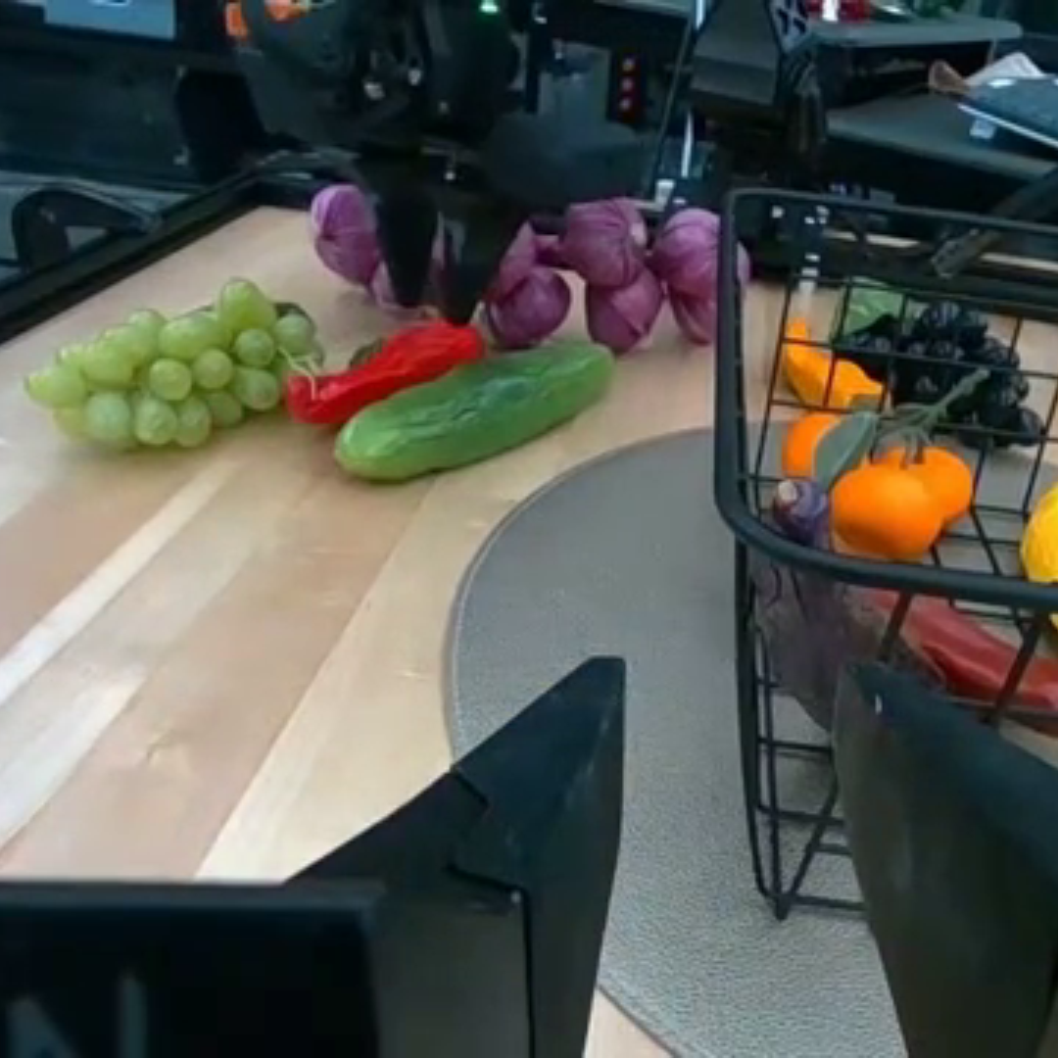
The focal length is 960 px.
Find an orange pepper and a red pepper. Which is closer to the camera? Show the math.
Orange pepper: pixel (806, 357), depth ≈ 54.2 cm
Red pepper: pixel (427, 348), depth ≈ 45.9 cm
Compare the depths: 45.9 < 54.2
Answer: red pepper
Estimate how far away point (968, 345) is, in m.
0.51
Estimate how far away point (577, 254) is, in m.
0.52
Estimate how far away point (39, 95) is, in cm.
318.0
